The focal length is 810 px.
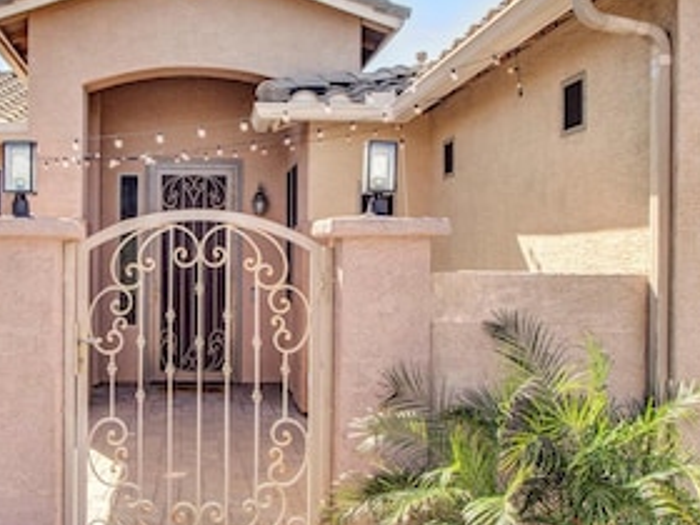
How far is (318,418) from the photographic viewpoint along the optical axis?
21.6 ft

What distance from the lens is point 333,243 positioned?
21.4ft

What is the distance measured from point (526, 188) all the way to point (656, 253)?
109 inches

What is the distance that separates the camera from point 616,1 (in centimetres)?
765

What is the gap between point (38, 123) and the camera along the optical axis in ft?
38.7

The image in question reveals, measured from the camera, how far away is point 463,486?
215 inches

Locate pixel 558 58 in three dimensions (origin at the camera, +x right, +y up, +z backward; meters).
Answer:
(2.08, 2.10, -8.73)

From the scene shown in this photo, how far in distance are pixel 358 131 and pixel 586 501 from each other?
25.8ft

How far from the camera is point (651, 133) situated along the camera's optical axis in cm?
695

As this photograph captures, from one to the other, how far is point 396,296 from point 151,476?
12.9 ft

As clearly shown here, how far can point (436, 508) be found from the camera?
18.4ft

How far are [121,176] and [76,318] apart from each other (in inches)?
314

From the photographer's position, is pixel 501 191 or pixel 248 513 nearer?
pixel 248 513

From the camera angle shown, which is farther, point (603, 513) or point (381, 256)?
point (381, 256)

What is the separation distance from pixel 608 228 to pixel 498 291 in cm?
160

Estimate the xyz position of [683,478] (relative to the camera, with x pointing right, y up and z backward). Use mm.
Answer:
(2050, -1358, -5515)

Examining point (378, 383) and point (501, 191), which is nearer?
point (378, 383)

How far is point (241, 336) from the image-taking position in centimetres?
1338

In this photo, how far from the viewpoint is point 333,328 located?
649 cm

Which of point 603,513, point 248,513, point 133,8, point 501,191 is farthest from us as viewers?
point 133,8

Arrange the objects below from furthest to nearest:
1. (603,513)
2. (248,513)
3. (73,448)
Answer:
(248,513)
(73,448)
(603,513)

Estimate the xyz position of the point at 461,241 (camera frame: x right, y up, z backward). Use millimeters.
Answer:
(1469, 303, -11568)

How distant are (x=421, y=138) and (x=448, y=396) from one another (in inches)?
293
